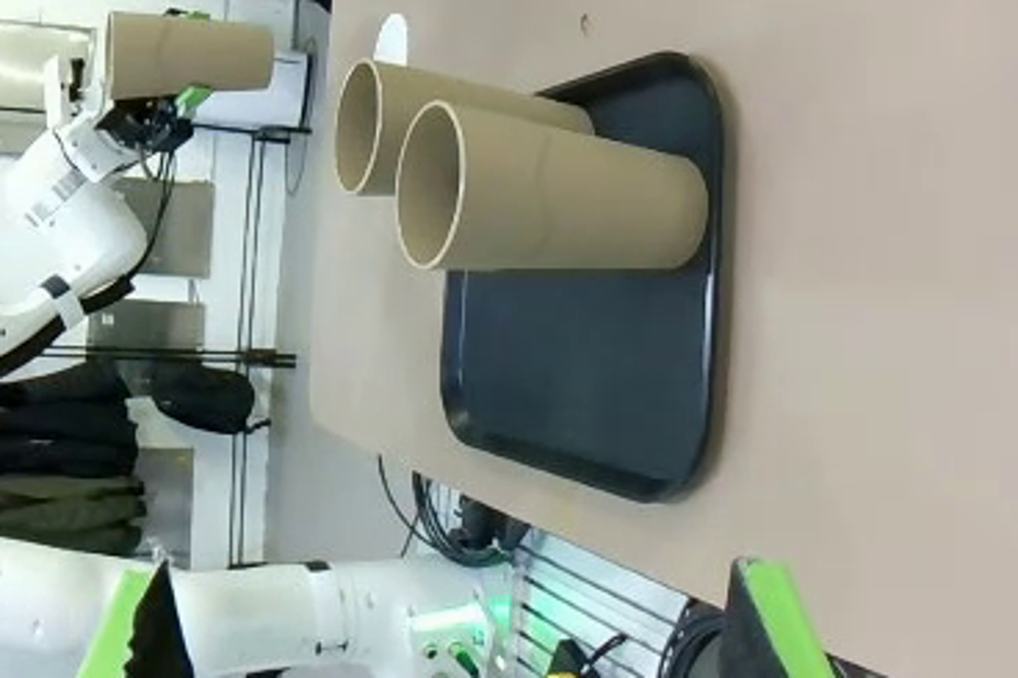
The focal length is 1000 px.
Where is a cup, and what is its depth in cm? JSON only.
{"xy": [499, 195], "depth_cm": 47.9}
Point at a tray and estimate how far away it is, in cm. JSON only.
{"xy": [579, 374], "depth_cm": 65.8}
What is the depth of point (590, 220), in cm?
50.7
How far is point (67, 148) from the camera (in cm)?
102.0
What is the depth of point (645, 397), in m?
0.589
